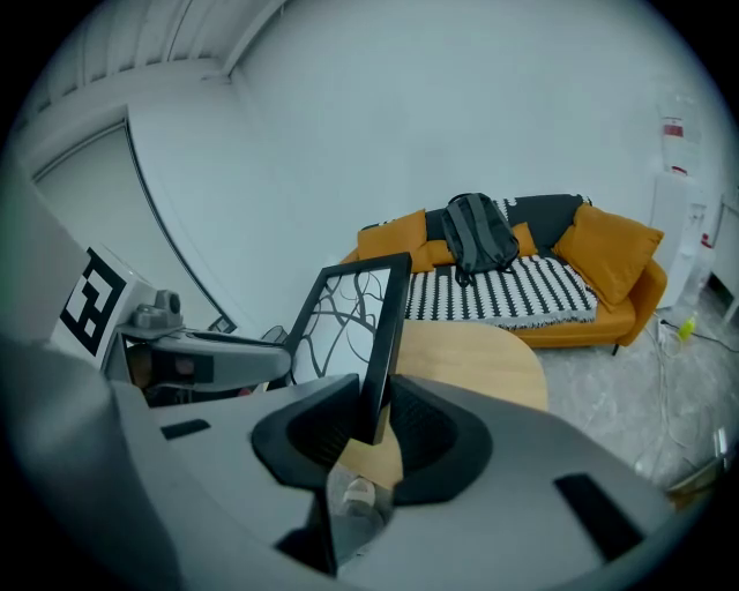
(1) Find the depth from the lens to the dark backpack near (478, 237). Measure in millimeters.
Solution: 786 millimetres
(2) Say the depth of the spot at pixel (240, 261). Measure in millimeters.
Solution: 1217 millimetres
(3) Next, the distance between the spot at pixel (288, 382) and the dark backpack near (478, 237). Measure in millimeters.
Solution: 964 millimetres
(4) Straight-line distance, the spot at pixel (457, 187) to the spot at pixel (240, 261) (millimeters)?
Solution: 1662 millimetres
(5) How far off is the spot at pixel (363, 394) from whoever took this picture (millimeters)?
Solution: 108 millimetres
